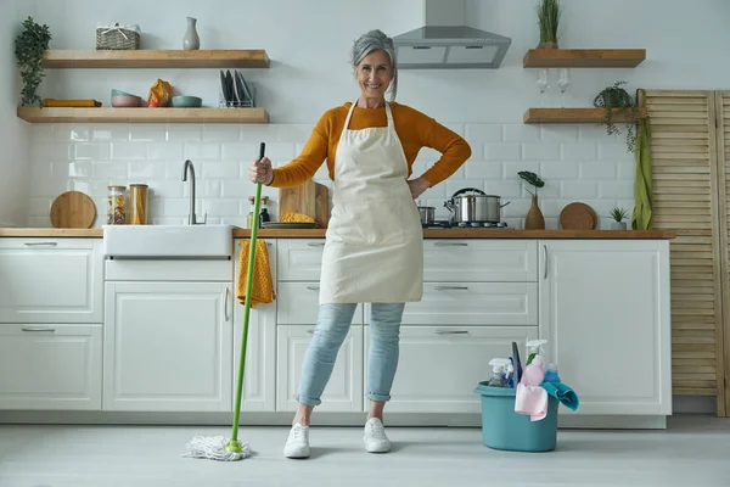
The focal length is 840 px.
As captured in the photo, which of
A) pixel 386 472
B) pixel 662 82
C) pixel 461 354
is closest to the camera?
pixel 386 472

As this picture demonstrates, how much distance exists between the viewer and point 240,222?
4.32 m

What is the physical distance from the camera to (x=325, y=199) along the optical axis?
13.9 ft

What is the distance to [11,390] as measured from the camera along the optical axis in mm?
3682

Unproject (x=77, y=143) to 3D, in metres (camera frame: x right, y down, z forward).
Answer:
(-1.51, -0.53, 4.39)

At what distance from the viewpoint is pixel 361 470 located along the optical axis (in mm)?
2826

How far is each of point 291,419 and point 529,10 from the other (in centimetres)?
241

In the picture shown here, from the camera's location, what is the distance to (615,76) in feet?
14.2

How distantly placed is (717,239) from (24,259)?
131 inches

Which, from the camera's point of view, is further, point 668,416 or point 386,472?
point 668,416

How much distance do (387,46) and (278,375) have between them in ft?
4.90

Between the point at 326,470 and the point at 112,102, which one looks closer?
the point at 326,470

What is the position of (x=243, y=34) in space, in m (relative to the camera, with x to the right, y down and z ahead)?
(-0.64, -1.10, 4.39)

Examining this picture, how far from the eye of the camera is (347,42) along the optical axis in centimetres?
438

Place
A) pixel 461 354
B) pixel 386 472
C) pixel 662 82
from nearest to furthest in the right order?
pixel 386 472, pixel 461 354, pixel 662 82

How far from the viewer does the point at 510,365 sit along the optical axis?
10.9 feet

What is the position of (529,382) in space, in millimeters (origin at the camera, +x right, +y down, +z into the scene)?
(626, 529, 3172)

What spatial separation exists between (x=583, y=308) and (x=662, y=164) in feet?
3.54

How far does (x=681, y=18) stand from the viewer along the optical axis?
171 inches

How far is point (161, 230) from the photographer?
3.62 meters

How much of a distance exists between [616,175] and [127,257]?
245cm

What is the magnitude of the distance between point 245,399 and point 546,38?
91.9 inches

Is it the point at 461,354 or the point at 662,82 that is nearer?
the point at 461,354
